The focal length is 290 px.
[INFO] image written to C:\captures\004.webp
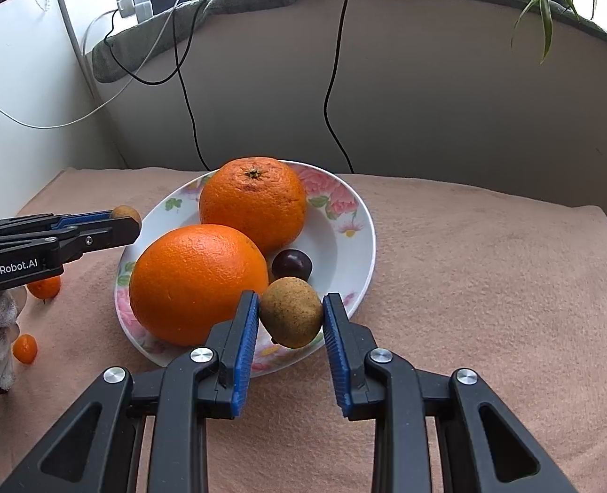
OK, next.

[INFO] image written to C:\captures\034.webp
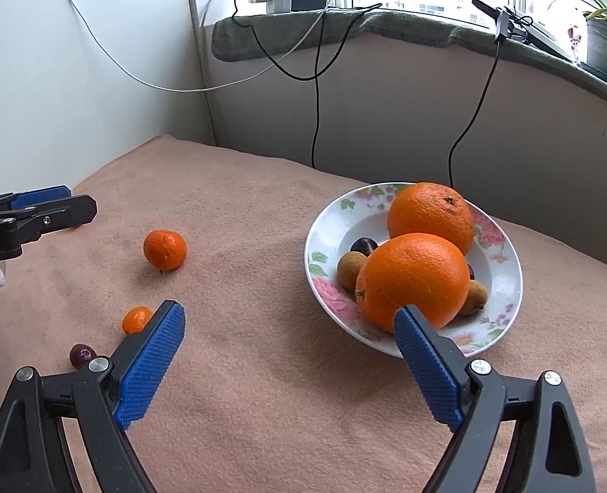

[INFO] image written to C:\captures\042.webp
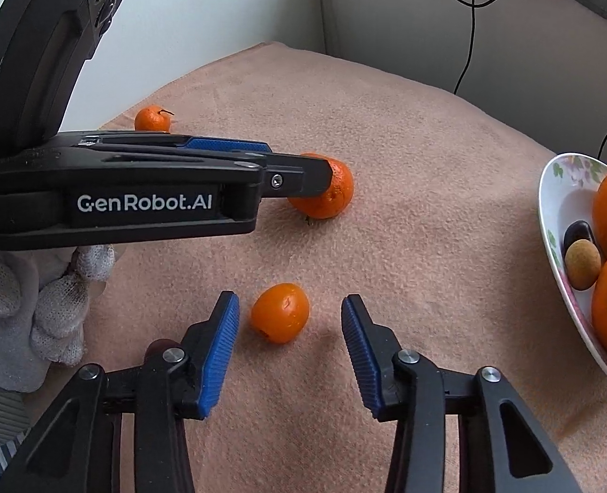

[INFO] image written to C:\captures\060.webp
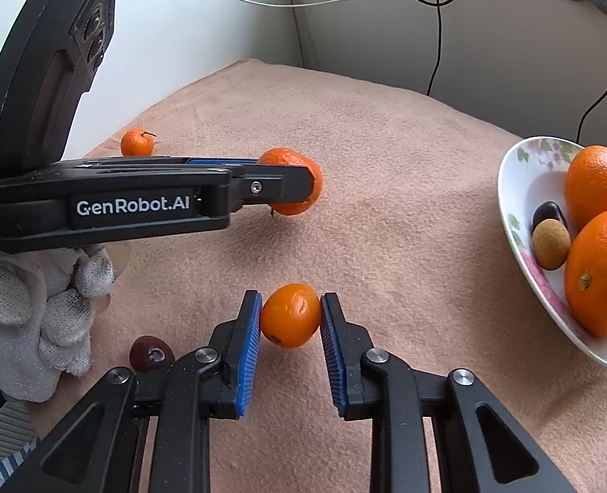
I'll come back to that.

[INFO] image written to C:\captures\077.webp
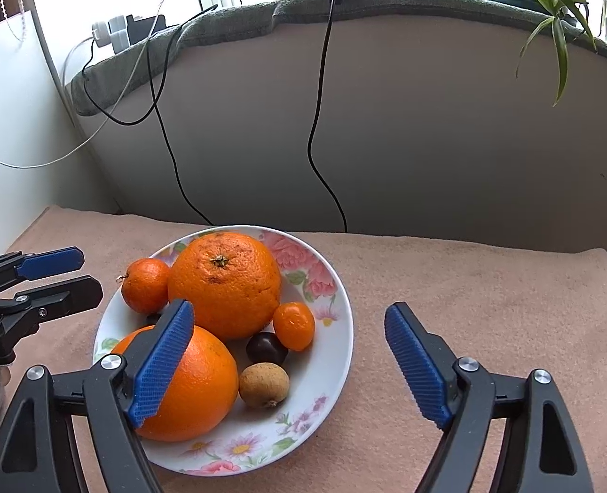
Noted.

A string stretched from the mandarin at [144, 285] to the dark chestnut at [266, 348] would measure 9 centimetres.
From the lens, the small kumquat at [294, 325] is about 16 centimetres away.
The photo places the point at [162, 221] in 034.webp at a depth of 30 centimetres.
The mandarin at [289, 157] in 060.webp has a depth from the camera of 15 centimetres.
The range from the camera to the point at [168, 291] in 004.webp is 12 centimetres.
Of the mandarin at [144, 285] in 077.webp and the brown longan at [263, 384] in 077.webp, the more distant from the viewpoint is the mandarin.
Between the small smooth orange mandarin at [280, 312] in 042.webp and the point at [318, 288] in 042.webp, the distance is 3 centimetres.
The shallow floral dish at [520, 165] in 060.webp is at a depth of 15 centimetres.
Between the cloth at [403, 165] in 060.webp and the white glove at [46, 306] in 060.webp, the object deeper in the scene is the cloth.
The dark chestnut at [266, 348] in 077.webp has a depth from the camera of 16 centimetres.
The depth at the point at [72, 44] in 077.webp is 33 centimetres.
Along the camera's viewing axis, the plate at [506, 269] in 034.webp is 19 centimetres out.
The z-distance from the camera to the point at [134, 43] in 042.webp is 23 centimetres.
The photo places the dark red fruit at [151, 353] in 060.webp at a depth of 12 centimetres.
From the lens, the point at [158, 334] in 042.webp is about 14 centimetres away.
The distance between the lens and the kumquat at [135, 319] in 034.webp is 19 centimetres.
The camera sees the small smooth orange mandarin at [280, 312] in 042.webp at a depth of 12 centimetres.
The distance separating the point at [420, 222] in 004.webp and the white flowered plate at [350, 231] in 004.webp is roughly 7 centimetres.
